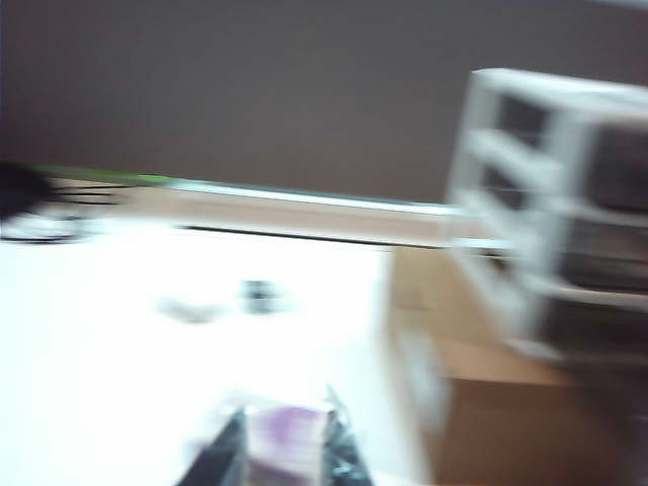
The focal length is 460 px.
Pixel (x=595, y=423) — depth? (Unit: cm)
29 cm
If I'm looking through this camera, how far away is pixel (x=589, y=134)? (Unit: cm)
25 cm
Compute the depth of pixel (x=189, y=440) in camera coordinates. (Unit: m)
0.32 m
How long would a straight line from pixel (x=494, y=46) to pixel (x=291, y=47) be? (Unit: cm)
28 cm
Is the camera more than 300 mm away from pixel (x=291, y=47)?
yes
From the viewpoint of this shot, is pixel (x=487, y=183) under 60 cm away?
yes
